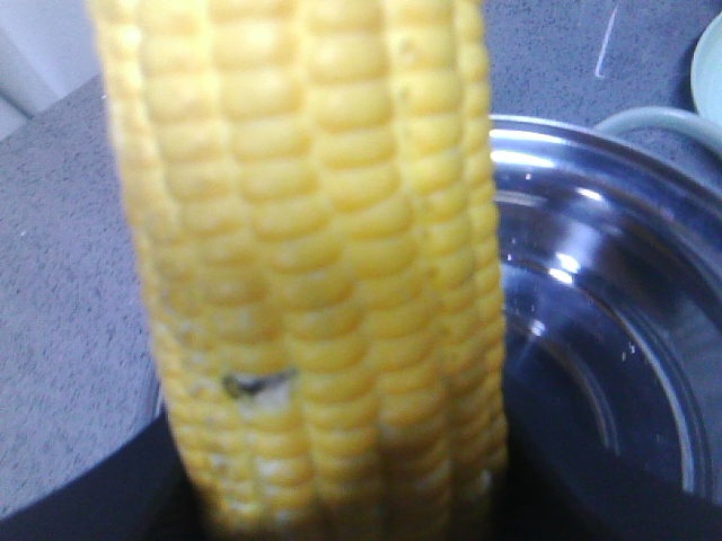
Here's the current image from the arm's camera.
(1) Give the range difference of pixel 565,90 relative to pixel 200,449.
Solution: approximately 11.7 inches
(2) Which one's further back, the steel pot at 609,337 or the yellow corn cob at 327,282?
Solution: the steel pot
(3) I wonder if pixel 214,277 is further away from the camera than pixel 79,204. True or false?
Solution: false
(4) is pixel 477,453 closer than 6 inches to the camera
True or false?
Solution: true
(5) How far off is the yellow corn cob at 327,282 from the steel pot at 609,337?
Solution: approximately 7.9 inches
